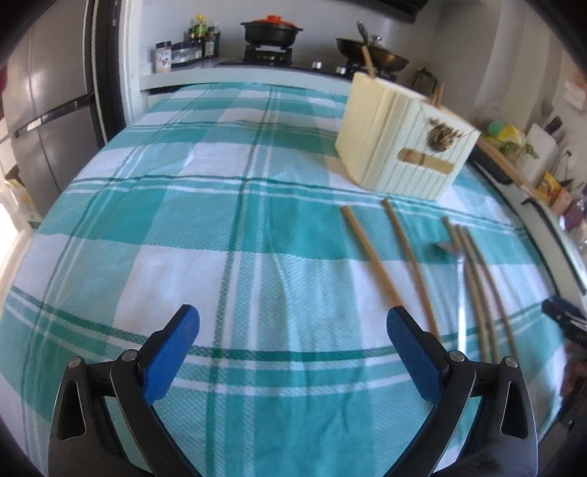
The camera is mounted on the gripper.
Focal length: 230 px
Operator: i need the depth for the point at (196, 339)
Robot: 12.4 centimeters
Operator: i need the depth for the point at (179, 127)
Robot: 30.7 centimeters
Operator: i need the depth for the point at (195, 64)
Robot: 58.7 centimeters
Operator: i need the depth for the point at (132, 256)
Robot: 15.2 centimeters
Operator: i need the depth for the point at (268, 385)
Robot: 11.3 centimeters
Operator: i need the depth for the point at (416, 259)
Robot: 19.7 centimeters
